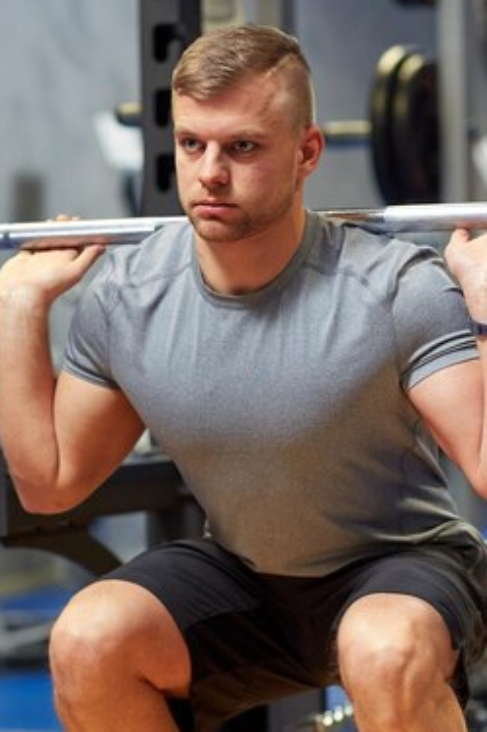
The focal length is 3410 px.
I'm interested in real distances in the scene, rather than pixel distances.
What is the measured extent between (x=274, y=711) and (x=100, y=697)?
1.88 meters

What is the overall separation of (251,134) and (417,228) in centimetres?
26

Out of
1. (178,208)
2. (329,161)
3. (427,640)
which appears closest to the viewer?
(427,640)

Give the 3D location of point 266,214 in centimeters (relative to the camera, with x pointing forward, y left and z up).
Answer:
(398, -3, 18)

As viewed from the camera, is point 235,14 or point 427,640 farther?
point 235,14

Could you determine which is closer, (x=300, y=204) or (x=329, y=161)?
(x=300, y=204)

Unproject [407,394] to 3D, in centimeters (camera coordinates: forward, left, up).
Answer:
(407, -20, -3)

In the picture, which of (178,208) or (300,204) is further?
(178,208)

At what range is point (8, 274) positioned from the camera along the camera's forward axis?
433 cm

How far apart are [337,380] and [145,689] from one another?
0.49 metres

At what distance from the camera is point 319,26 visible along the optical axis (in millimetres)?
15089

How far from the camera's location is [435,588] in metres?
4.04

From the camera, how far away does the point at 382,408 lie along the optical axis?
4.09 meters

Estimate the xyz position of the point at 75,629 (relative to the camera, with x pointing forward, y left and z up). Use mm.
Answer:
(4199, 207, -324)

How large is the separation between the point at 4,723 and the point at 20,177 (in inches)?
172

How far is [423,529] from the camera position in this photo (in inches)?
168

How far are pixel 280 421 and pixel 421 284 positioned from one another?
0.77 feet

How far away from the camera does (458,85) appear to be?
8220 mm

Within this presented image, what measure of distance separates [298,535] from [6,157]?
8.17 metres

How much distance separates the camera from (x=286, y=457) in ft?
13.5

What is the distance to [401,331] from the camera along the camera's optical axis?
4024 millimetres

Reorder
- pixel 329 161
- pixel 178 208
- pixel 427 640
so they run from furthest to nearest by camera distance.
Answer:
pixel 329 161
pixel 178 208
pixel 427 640

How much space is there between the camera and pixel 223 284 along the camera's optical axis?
4.18m
